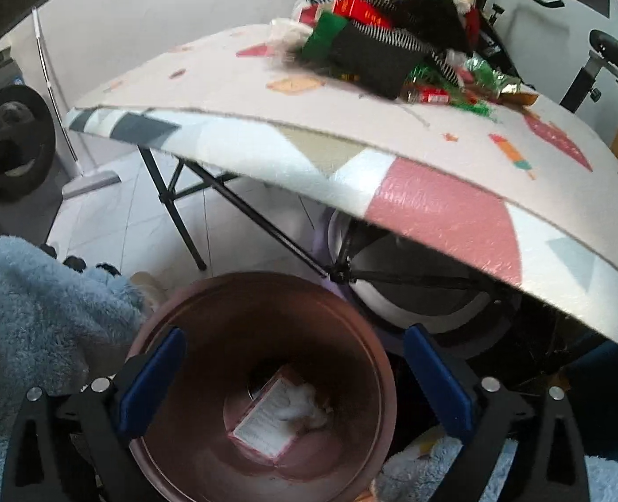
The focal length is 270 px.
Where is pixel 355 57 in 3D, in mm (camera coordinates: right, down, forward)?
(40, -160, 182)

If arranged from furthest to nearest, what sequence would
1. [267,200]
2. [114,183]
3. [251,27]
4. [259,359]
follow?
1. [114,183]
2. [267,200]
3. [251,27]
4. [259,359]

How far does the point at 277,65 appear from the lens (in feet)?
0.844

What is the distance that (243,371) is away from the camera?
1.294 feet

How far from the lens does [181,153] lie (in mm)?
167

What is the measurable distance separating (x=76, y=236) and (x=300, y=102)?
1.078 m

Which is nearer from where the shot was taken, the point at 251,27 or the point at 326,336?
the point at 326,336

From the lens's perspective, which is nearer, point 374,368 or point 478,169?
point 478,169

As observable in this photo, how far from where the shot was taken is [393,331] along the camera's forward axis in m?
0.388

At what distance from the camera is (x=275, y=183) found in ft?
0.469

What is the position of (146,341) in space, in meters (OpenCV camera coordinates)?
(-0.164, 0.093, 0.230)

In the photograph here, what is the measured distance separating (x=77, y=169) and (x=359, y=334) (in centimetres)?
148.0

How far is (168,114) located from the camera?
0.638 ft

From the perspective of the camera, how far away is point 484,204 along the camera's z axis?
0.392 feet

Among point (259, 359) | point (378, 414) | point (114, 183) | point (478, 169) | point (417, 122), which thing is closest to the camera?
point (478, 169)

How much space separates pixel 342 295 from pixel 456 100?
33.3cm

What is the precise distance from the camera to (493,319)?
15.24 inches

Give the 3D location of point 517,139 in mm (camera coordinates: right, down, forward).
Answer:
(177, -93, 165)

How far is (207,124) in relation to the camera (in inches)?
6.83

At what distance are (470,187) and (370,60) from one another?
0.438 ft

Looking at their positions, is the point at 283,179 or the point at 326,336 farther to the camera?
the point at 326,336

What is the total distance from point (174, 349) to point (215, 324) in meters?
0.228

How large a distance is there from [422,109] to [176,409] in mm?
417
